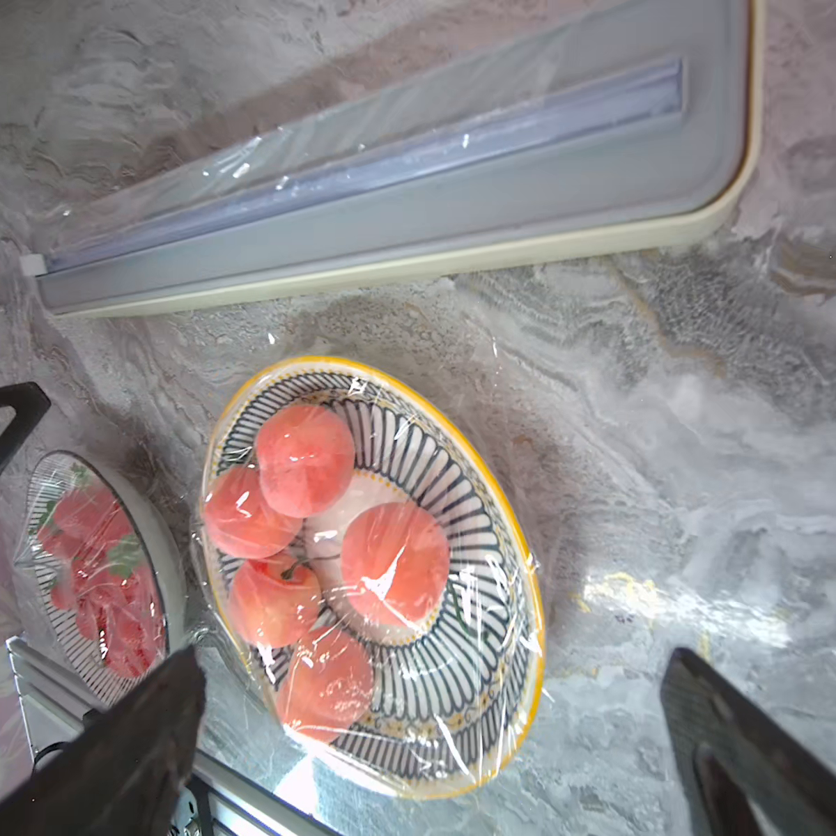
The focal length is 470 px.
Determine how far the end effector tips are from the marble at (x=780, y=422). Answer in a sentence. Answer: The straight-line distance between the gripper tips and the marble at (x=780, y=422) is 0.144 metres.
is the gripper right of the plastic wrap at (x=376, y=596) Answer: Yes
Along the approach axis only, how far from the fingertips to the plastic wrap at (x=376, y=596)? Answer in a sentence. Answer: The axial distance from the jaws to the plastic wrap at (x=376, y=596) is 0.082 metres.
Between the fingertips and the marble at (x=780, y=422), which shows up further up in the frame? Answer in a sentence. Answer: The marble at (x=780, y=422) is further up in the frame.
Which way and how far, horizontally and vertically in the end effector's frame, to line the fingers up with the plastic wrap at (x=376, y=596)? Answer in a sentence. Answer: The sideways and vertical offset from the gripper's axis to the plastic wrap at (x=376, y=596) is 0.022 metres left and 0.067 metres down.
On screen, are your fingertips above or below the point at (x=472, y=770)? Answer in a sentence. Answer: In the camera image, the fingertips are above the point at (x=472, y=770).
